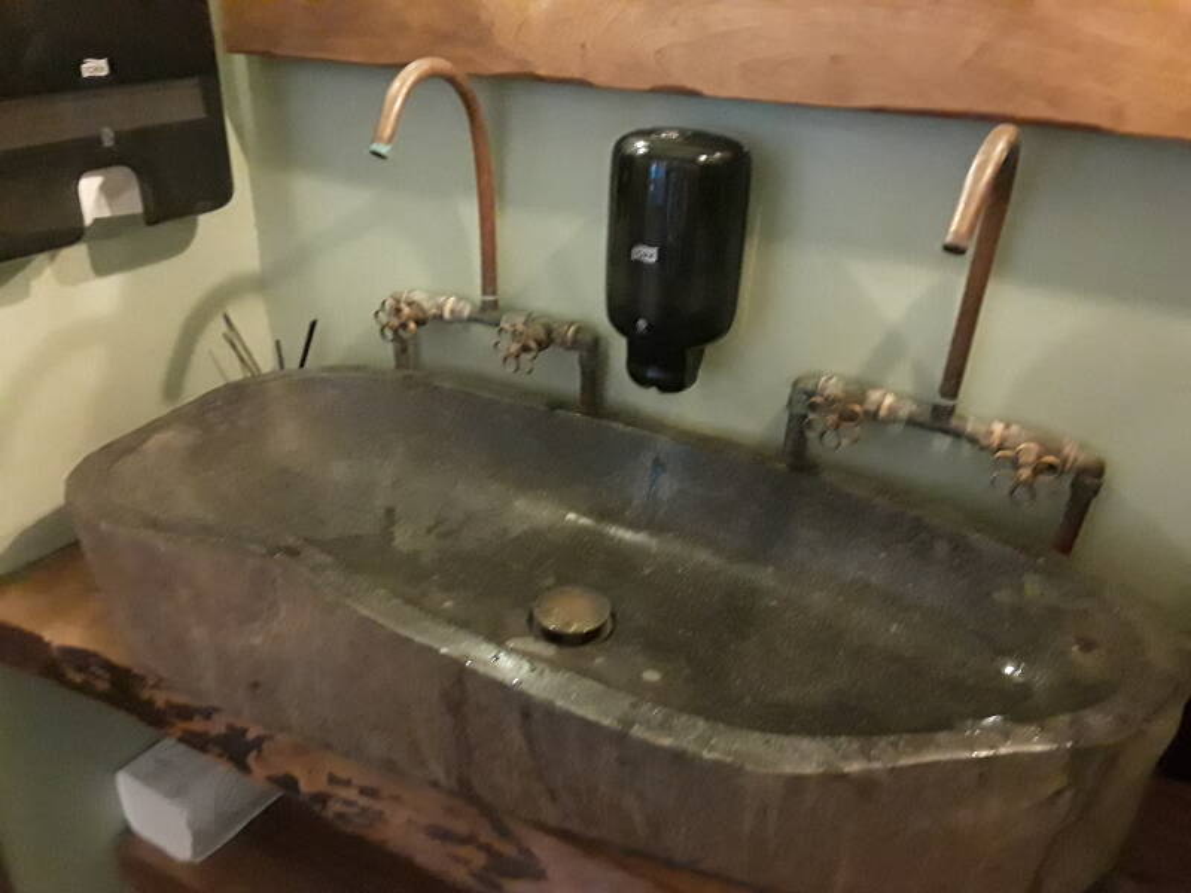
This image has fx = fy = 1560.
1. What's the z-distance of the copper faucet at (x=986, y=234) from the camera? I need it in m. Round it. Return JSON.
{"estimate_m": 1.4}
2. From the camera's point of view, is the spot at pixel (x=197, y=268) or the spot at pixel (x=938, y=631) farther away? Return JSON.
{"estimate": "spot at pixel (x=197, y=268)"}
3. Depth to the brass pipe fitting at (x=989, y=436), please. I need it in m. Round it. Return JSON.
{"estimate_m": 1.5}
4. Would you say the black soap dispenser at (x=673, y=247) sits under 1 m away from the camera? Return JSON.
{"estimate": false}
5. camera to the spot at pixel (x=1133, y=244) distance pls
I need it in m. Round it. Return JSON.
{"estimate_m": 1.4}
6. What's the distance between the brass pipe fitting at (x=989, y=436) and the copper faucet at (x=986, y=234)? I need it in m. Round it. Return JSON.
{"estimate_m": 0.2}
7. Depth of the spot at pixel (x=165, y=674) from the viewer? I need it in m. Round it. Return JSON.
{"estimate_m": 1.5}
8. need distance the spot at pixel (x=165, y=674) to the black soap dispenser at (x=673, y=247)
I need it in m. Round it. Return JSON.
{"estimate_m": 0.6}
